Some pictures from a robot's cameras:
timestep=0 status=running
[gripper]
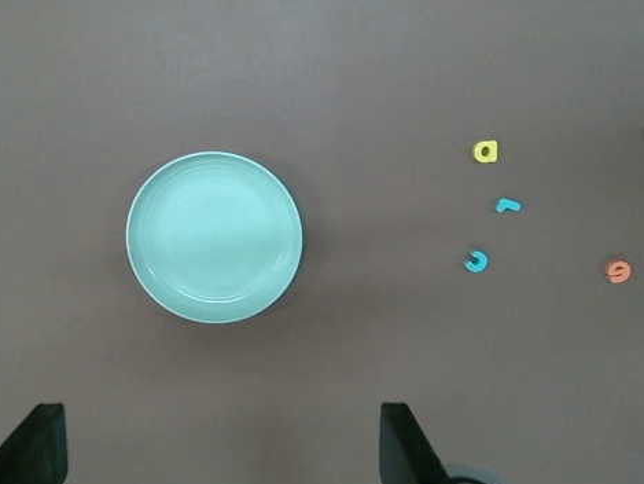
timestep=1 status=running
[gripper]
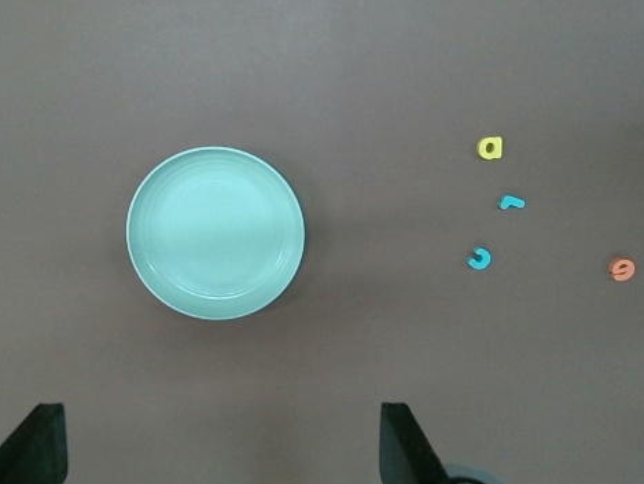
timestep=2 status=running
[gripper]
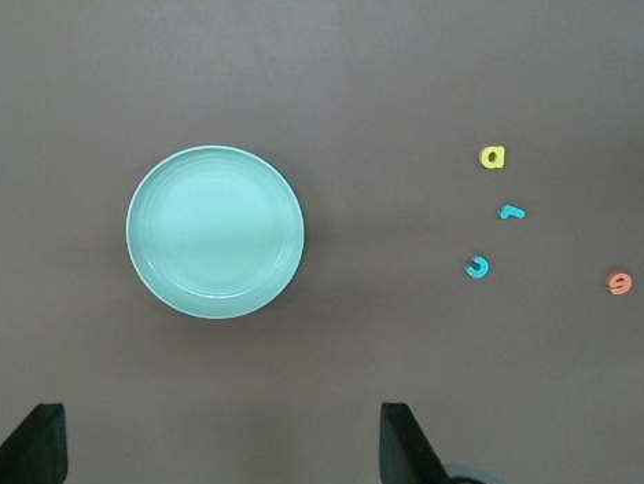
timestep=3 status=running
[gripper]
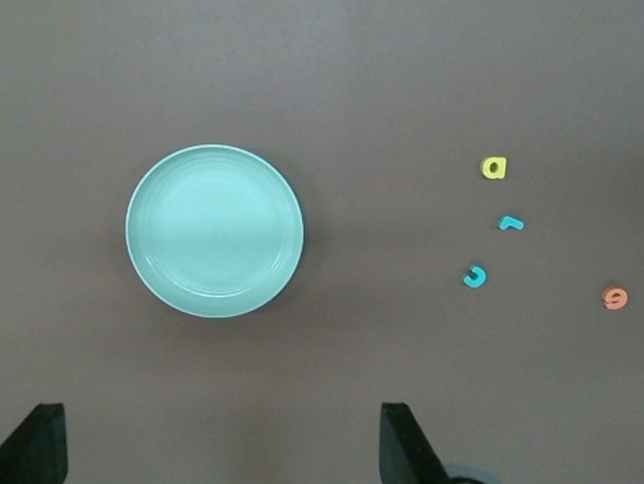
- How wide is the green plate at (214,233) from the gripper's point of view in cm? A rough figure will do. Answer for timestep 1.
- 20 centimeters
